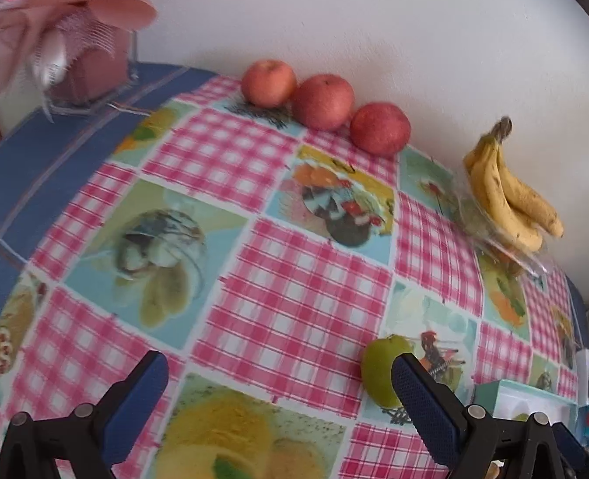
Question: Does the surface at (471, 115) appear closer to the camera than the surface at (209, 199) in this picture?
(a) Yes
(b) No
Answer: b

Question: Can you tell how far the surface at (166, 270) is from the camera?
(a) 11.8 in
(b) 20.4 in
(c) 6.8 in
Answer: c

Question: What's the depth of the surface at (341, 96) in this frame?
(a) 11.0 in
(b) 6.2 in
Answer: a

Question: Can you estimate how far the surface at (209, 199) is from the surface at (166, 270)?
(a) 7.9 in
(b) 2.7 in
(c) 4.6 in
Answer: b

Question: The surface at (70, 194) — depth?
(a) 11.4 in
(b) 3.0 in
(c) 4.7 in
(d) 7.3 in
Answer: d

